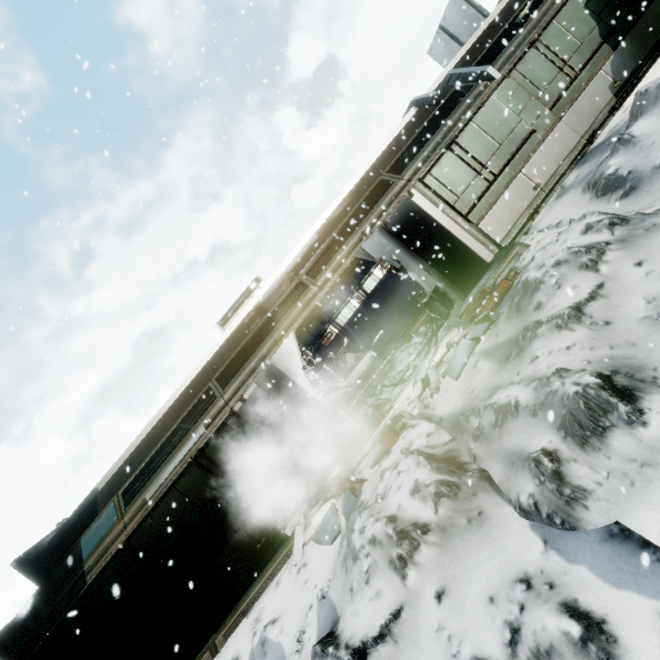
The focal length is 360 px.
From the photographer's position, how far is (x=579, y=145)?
8.88 meters

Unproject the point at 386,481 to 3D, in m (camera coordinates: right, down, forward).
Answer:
(0.89, 2.38, 5.66)

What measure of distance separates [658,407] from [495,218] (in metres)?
6.27

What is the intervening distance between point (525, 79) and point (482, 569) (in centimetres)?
1077

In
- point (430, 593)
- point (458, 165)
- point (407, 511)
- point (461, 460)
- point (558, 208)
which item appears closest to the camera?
point (430, 593)

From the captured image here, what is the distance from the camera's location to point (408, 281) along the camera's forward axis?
56.0ft

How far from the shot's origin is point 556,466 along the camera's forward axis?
12.5ft

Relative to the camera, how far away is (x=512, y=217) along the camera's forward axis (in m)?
8.72

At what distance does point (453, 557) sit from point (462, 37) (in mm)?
21018

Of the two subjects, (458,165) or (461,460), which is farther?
(458,165)

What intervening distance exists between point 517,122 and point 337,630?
1095 centimetres

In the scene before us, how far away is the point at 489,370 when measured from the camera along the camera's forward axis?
6.01m

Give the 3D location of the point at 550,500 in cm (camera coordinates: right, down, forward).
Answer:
(232, 179, 375)

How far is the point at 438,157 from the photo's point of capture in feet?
28.3

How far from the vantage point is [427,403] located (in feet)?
22.8

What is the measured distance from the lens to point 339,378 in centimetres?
1524

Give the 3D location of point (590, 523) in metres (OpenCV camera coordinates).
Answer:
(2.55, 1.89, 3.48)

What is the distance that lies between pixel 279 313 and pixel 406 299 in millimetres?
5858

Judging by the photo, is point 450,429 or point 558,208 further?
point 558,208

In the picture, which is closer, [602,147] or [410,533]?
[410,533]

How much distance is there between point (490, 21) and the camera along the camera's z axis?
1209 centimetres

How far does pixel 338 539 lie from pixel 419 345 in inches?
187

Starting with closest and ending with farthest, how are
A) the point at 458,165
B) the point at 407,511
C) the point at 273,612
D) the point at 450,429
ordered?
1. the point at 407,511
2. the point at 450,429
3. the point at 273,612
4. the point at 458,165
